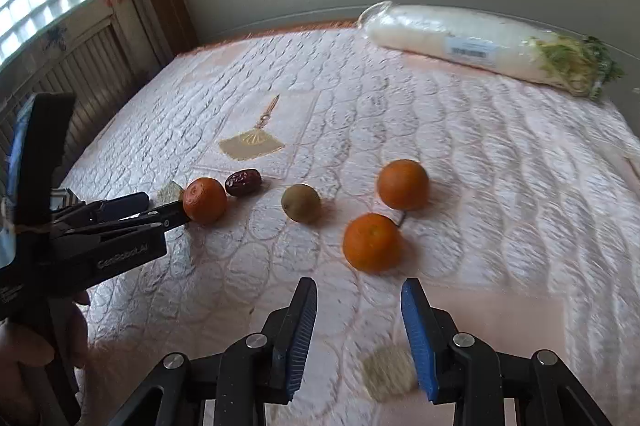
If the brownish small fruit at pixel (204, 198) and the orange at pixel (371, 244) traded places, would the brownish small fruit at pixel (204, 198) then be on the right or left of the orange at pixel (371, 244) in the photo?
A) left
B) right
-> B
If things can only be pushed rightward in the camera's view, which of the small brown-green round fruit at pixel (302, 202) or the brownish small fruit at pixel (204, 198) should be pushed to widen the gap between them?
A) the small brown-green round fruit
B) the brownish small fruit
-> A
